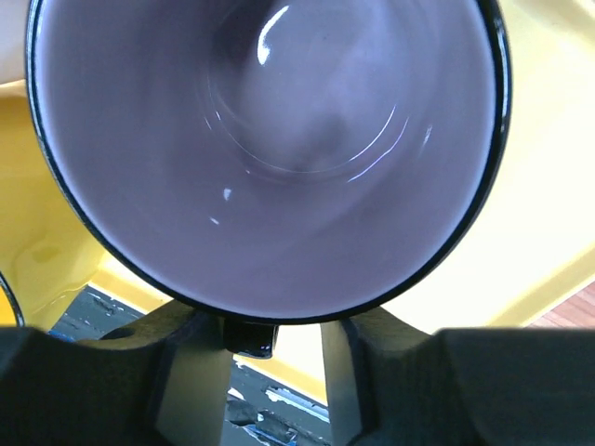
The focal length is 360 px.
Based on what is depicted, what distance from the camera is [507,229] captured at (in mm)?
161

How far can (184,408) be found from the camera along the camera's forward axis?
72 mm

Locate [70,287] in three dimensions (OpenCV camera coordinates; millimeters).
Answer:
(-80, 24, 127)

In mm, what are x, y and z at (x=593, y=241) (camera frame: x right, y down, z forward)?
(132, 9, 158)

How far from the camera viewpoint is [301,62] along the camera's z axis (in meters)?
0.129

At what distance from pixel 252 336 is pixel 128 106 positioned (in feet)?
0.252

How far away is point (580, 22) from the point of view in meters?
0.119

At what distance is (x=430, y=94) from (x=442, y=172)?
0.023 metres

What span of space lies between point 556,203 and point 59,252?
0.192 m

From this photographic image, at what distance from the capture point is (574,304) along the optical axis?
180 millimetres

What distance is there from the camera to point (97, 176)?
0.086m

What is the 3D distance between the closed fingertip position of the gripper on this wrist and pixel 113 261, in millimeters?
107

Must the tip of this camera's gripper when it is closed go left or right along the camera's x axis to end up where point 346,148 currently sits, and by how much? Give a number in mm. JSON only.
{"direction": "right", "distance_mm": 25}

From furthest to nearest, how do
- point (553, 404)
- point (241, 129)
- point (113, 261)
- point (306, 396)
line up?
point (306, 396) > point (113, 261) > point (241, 129) > point (553, 404)

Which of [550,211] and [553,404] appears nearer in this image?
[553,404]

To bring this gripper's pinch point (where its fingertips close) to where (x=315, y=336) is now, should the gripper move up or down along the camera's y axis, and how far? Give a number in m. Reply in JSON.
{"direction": "down", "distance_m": 0.048}

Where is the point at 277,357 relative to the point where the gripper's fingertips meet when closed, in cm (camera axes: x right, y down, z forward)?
(-0.4, 6.5, 7.3)

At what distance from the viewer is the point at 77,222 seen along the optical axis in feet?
0.412

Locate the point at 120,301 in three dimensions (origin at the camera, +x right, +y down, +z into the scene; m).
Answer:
(-0.108, 0.050, 0.223)

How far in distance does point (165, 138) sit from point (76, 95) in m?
0.029

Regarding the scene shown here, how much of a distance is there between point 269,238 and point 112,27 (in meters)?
0.066

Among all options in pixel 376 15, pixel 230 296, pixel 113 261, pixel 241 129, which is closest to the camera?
pixel 230 296

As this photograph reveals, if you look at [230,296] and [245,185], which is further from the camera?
[245,185]

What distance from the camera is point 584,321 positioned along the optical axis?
18.5cm

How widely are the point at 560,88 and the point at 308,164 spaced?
96 mm

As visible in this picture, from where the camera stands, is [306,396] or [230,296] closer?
[230,296]

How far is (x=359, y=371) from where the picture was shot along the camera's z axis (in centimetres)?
6.0
